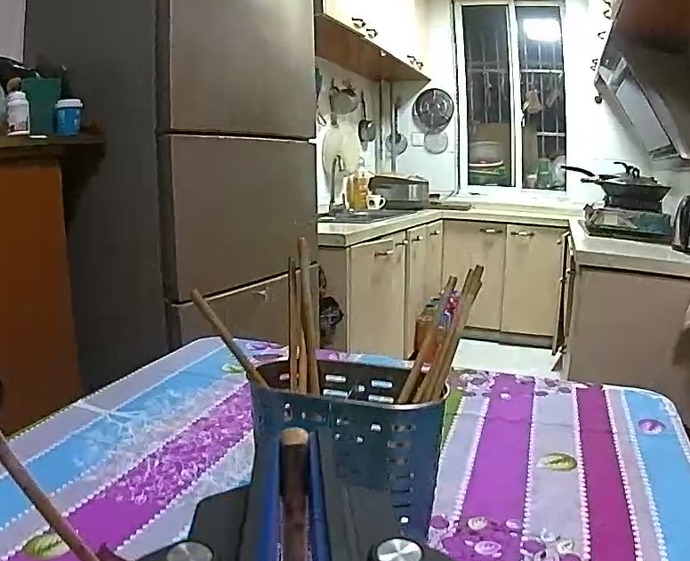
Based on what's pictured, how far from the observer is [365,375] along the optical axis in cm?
43.0

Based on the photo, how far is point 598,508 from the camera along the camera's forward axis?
1.433 ft

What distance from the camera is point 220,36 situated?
108.0 cm

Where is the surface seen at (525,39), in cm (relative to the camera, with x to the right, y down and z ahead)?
(125.5, -164.3, 333.0)

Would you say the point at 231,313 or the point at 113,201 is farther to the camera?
the point at 231,313

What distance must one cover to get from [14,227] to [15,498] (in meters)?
0.690

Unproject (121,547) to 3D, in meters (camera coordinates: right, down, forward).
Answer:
(-0.180, 0.217, 0.380)

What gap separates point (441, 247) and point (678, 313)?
1789 millimetres

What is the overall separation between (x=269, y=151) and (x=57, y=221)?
52.1cm

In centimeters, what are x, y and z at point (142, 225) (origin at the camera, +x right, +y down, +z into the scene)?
(-41.5, -11.7, 107.1)

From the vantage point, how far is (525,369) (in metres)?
2.779

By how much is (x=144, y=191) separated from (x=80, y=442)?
63.4 cm

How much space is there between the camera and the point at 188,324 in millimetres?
1082

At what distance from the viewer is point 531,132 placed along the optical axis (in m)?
3.475

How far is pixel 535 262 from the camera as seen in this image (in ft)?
9.908

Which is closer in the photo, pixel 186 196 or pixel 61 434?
pixel 61 434

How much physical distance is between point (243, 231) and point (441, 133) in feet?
8.600

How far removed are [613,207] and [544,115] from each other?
1.604 meters

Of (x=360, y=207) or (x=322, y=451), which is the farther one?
(x=360, y=207)

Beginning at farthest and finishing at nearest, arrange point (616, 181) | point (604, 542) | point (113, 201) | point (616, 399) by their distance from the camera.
1. point (616, 181)
2. point (113, 201)
3. point (616, 399)
4. point (604, 542)

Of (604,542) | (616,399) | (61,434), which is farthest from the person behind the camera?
(616,399)

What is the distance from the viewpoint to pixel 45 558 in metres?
0.352

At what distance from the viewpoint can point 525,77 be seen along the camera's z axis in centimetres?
339.8
